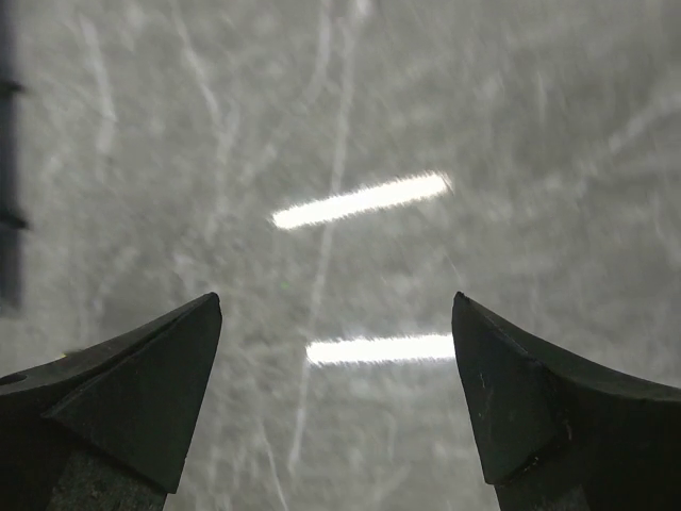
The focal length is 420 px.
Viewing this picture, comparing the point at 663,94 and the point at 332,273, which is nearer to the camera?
the point at 663,94

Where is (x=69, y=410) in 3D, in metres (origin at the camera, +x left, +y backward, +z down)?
(0.048, -0.071, 0.027)

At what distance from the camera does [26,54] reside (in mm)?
469

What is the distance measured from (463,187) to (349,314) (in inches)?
4.76

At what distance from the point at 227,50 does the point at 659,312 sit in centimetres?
35.1

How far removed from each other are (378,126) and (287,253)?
119mm

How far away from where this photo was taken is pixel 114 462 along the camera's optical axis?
0.277 ft

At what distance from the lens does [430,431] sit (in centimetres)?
28.8

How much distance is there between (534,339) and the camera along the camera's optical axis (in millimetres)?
102

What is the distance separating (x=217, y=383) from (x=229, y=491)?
0.337ft

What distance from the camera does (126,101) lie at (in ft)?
1.31

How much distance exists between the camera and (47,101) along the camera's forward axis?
1.505ft

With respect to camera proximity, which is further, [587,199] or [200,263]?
[200,263]

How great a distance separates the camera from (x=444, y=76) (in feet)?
0.86

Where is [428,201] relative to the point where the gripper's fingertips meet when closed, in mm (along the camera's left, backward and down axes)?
(-57, -125, -52)

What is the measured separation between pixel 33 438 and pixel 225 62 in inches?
13.29

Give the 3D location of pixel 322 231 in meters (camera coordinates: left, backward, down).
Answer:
(0.019, -0.313, -0.016)

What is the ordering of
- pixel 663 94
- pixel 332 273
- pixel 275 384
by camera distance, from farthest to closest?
1. pixel 275 384
2. pixel 332 273
3. pixel 663 94

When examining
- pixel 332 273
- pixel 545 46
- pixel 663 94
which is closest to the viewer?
pixel 663 94

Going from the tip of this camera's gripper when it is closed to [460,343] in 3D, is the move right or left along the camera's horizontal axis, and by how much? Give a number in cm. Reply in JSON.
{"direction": "right", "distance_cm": 4.2}

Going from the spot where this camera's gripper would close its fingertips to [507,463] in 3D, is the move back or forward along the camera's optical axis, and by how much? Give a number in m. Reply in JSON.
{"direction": "back", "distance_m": 0.053}

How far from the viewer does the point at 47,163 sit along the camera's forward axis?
46.9cm

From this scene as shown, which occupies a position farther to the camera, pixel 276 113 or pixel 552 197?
pixel 276 113

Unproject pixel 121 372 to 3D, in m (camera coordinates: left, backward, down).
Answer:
(0.047, -0.087, 0.025)

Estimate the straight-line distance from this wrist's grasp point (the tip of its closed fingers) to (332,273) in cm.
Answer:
16.3

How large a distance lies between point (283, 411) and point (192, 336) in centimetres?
24.6

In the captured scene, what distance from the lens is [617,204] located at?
0.23m
